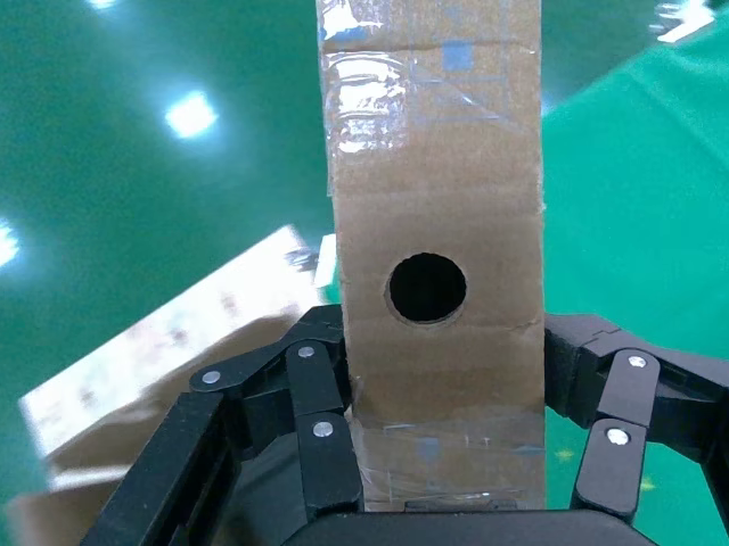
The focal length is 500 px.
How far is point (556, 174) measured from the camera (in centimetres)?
64.6

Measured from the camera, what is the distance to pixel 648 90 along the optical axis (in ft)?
2.196

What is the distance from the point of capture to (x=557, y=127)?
66.8 centimetres

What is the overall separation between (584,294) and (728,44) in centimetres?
43.8

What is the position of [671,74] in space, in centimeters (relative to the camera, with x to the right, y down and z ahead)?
(43.6, -28.2, 67.1)

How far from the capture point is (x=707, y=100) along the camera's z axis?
638 millimetres

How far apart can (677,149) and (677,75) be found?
0.125 metres

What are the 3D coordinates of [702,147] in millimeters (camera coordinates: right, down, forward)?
(449, -168, 625)

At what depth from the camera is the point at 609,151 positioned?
25.26 inches

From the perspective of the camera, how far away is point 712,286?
22.81 inches

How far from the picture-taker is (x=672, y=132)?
2.090 feet

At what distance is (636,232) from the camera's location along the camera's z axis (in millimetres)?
608
